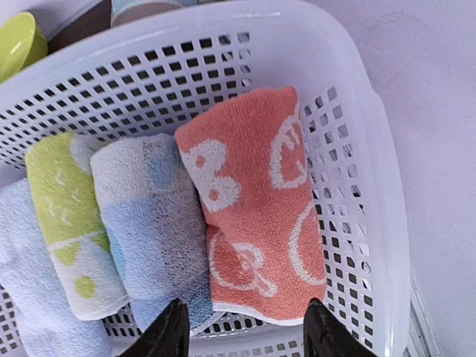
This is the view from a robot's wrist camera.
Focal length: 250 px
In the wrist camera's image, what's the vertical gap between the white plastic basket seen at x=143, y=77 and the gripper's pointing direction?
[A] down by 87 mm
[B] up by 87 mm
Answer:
B
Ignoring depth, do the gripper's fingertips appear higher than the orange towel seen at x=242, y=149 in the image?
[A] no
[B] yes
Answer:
A
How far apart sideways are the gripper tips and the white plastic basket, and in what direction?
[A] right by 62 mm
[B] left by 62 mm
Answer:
B
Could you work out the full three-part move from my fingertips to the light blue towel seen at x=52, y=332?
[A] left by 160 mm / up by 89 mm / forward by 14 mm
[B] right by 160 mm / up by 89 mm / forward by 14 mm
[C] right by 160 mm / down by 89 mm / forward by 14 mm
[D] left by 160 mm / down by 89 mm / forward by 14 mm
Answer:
D
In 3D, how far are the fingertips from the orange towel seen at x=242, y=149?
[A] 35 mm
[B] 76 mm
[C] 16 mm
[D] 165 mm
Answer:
B
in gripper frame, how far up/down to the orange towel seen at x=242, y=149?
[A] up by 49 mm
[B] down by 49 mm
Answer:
A
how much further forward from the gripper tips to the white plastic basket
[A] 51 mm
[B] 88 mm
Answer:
B
